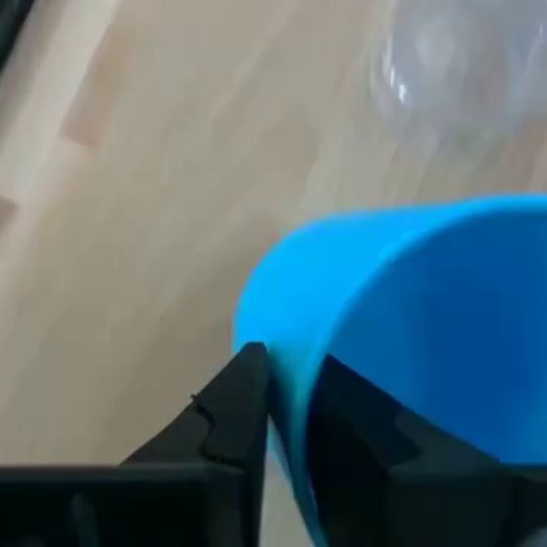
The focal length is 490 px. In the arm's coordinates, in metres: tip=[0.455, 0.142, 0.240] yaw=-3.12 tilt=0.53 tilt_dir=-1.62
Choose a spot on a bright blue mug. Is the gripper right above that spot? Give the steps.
Bright blue mug: at (494, 303)
Where the gripper would land: (258, 367)
Offset right in the image ~ 0.057 m
Offset up in the image ~ 0.015 m
Image right, in the arm's axes = (cos(yaw), sin(yaw)) = (cos(-3.12), sin(-3.12)) = (-1.000, -0.022)
Image up, in the arm's axes = (-sin(yaw), cos(yaw)) = (0.022, -1.000)
Move = offset right * image right + offset up * image up = 0.057 * (-1.000, -0.022) + 0.015 * (0.022, -1.000) = (-0.057, -0.016) m
New position = tip + move = (0.455, 0.142) + (-0.057, -0.016) = (0.398, 0.126) m
Length of the move = sqrt((-0.057)**2 + (-0.016)**2) = 0.059 m
Lined up (within 0.02 m)? 0.059 >= 0.02, so no
